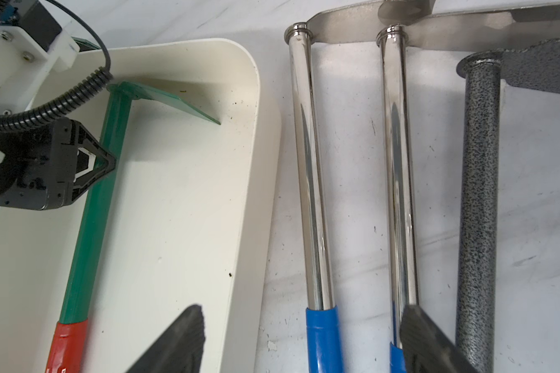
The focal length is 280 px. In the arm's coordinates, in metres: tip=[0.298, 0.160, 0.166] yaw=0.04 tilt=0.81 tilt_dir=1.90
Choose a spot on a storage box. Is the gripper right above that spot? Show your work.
Storage box: pixel (182, 214)
Where the gripper would land: (356, 283)
Gap right in the image: about -0.176 m
Gap up in the image: about 0.057 m
Image right, in the arm's axes = (cos(yaw), sin(yaw)) = (cos(0.04), sin(0.04)) = (0.999, 0.040)
Image up, in the arm's axes = (-sin(yaw), cos(yaw)) = (-0.040, 0.999)
Move = gap right * image right + gap up * image up = -0.176 * (0.999, 0.040) + 0.057 * (-0.040, 0.999) = (-0.178, 0.050) m
Goal = tip + move = (0.298, 0.160) + (-0.178, 0.050) = (0.120, 0.210) m
Length of the move = sqrt((-0.178)^2 + 0.050^2) = 0.185 m
Lined up (within 0.02 m)? 0.185 >= 0.02, so no
